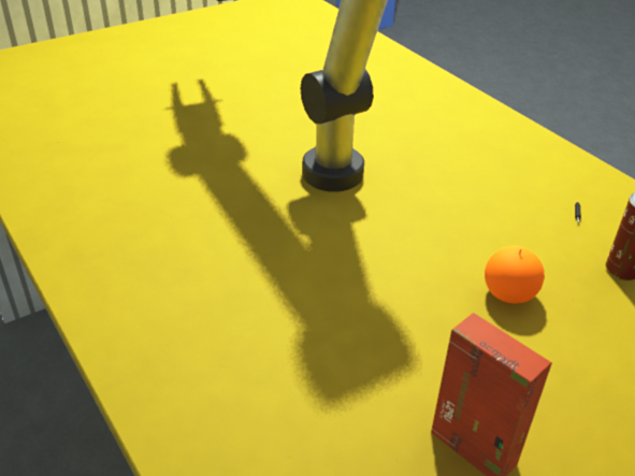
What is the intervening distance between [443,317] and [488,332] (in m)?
0.267

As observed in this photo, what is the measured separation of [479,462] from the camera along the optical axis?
2.684 feet

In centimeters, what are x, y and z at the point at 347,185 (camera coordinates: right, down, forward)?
(5.2, -9.1, 124.8)

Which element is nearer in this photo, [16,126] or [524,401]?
[524,401]

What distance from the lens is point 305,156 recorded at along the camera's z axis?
1277 mm

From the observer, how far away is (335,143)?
47.87 inches

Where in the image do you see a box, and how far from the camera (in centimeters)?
[488,395], 75.7 centimeters

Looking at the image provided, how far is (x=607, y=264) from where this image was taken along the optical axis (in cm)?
110.0

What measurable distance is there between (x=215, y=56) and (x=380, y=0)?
0.738 metres

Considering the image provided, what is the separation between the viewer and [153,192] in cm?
123.9

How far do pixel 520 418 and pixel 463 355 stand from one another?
0.279 feet

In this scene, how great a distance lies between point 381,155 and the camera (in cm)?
135.2

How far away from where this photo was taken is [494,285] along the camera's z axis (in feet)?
3.330

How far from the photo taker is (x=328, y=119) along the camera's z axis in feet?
3.842

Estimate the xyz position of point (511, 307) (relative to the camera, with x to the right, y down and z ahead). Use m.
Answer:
(0.281, 0.101, 1.038)

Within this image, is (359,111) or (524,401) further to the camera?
(359,111)

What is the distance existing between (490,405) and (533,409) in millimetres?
46
